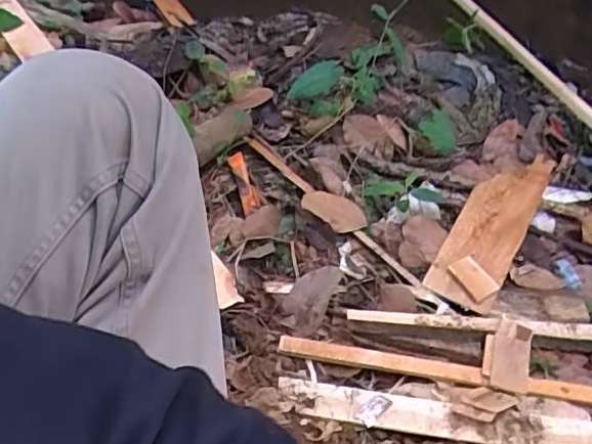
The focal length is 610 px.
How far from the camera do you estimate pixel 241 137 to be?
1035mm

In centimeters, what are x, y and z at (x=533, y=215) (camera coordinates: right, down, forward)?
(38.9, -1.1, 100.5)

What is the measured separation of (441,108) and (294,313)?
492mm

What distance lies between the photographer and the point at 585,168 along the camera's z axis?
1.09 metres

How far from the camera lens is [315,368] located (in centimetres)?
82.8

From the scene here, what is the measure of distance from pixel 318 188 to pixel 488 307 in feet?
1.05

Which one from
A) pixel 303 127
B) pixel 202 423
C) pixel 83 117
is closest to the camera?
pixel 202 423

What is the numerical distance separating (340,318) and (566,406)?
1.031 feet

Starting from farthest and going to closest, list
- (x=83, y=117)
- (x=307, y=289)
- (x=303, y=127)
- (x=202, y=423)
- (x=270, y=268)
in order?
(x=303, y=127) → (x=270, y=268) → (x=307, y=289) → (x=83, y=117) → (x=202, y=423)

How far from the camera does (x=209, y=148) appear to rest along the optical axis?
39.99 inches

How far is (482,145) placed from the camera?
107.6cm

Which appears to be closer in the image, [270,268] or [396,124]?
[270,268]

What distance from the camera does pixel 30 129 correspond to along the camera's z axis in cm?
32.2

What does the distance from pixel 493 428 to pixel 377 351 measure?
0.17 metres

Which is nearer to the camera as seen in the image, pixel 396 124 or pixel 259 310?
pixel 259 310

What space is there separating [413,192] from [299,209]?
0.625 feet

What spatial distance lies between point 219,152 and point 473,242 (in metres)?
0.43

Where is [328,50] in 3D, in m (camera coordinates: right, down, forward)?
(0.064, -0.338, 1.209)

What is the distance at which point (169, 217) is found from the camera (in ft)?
1.19

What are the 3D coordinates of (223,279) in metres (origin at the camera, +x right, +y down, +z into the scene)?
(-0.095, 0.076, 0.803)

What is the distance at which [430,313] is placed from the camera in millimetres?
885

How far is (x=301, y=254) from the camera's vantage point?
37.31 inches

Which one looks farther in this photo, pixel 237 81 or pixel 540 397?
pixel 237 81
